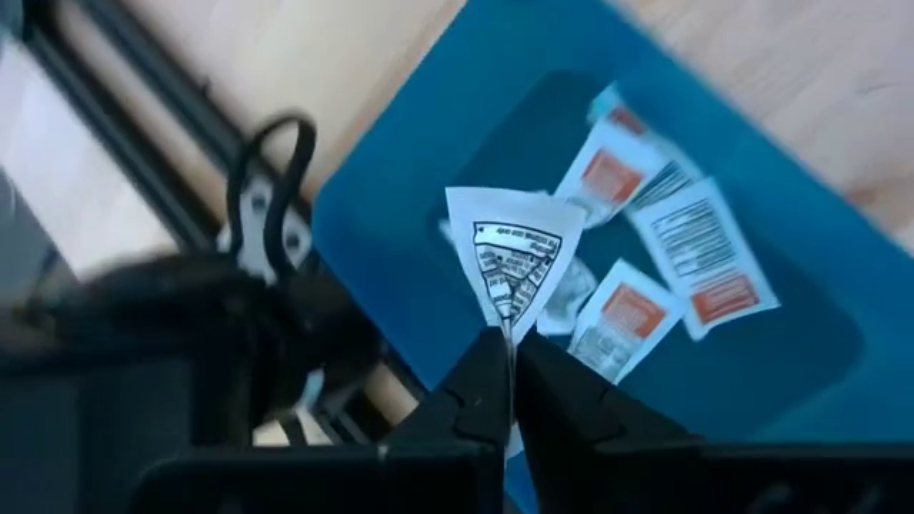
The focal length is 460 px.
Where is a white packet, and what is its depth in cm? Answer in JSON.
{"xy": [687, 227], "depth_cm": 17.6}
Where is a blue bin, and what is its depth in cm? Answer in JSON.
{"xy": [794, 376], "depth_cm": 16.9}
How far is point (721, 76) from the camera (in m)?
0.177
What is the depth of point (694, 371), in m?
0.182
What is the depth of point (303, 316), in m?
0.169
